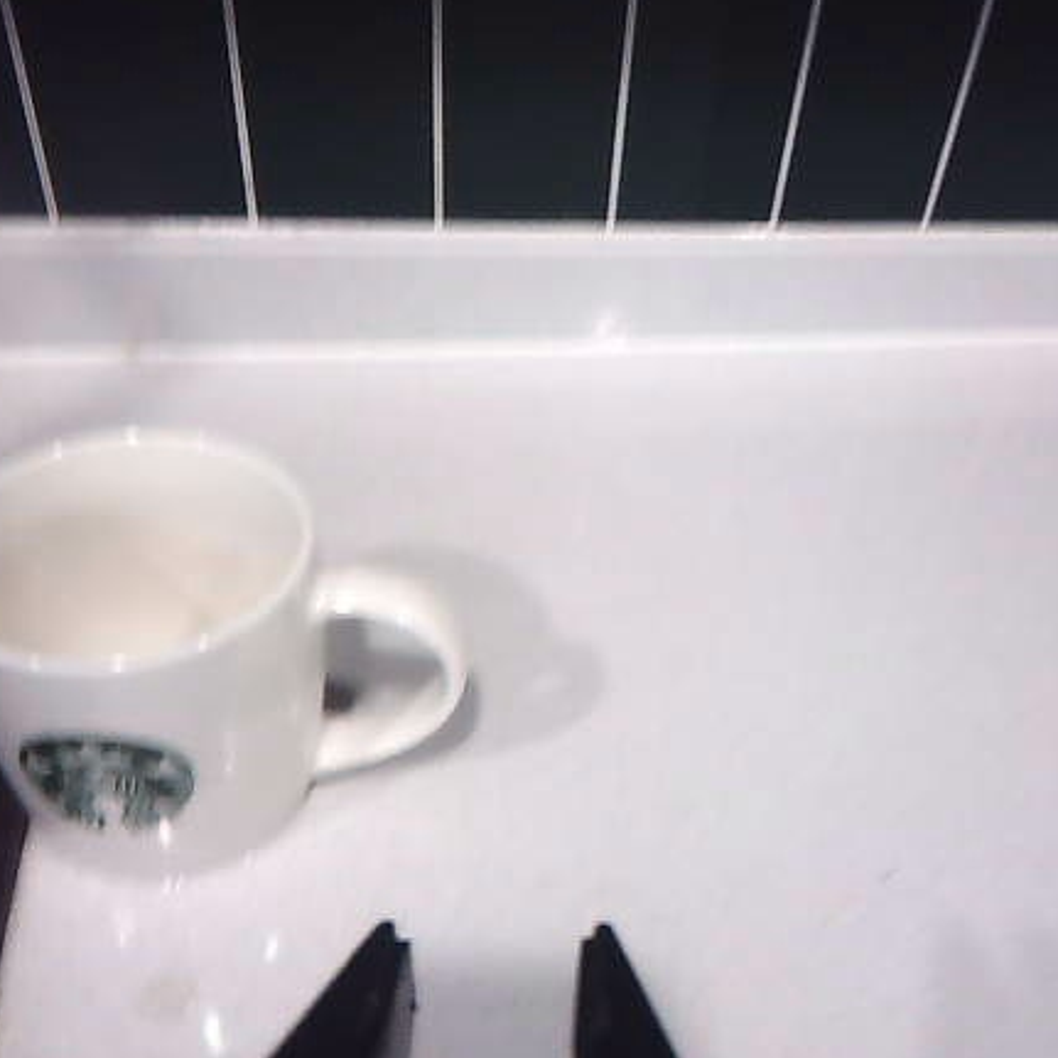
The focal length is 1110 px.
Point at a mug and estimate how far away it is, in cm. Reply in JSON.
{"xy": [131, 607], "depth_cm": 31.8}
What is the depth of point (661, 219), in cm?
50.4
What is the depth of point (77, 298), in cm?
46.1
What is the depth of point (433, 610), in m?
0.282
